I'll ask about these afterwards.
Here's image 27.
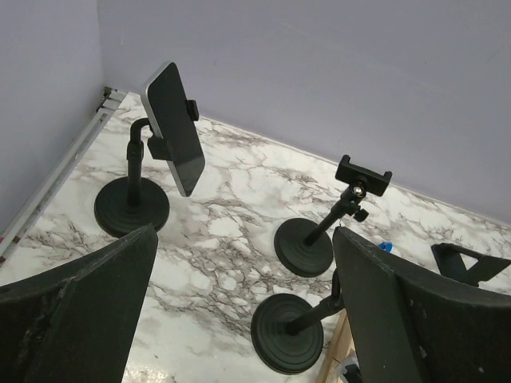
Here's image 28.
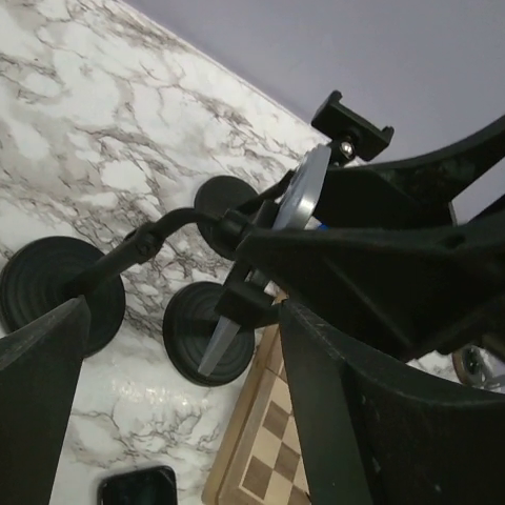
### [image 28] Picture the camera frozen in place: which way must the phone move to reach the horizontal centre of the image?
Right.

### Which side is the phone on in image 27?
Left.

